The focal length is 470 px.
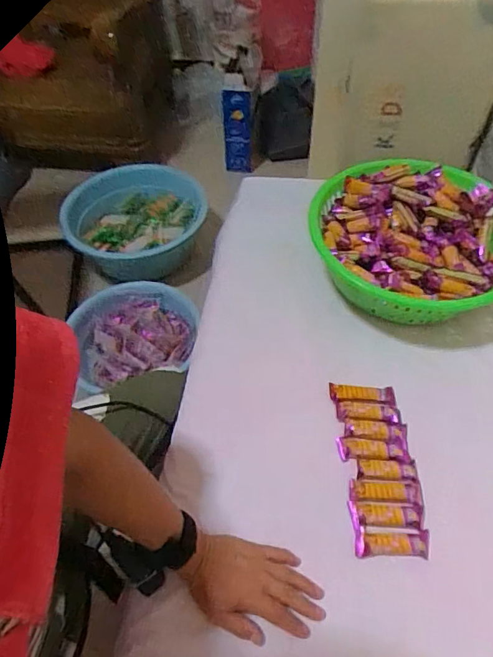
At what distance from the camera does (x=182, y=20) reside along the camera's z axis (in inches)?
80.25

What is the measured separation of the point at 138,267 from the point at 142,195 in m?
0.308

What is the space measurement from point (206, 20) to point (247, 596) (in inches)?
82.48

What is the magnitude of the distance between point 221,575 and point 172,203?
123.8 cm

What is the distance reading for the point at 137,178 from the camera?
151.8cm

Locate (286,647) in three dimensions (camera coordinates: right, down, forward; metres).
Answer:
(0.043, 0.348, 0.511)

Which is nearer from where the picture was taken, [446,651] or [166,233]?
[446,651]

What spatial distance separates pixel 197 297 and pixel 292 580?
104.3 centimetres

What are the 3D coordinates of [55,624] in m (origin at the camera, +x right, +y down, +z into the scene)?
(-0.207, 0.322, 0.509)

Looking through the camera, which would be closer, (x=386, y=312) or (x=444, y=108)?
(x=386, y=312)

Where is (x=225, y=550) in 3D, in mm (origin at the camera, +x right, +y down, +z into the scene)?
(-24, 254, 536)

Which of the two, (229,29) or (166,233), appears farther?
(229,29)

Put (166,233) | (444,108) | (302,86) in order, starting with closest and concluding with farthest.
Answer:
(444,108)
(166,233)
(302,86)

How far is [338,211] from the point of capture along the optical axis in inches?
31.78

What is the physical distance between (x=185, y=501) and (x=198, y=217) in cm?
104.4

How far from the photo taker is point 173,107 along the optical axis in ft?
6.290

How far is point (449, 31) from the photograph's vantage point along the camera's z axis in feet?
3.417

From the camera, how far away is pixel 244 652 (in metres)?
0.510

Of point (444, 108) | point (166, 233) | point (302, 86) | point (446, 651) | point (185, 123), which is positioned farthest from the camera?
point (185, 123)

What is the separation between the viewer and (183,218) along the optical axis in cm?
149.0

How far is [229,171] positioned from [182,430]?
151.0cm

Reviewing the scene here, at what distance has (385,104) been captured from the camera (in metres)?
1.177

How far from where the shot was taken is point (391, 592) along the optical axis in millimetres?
539
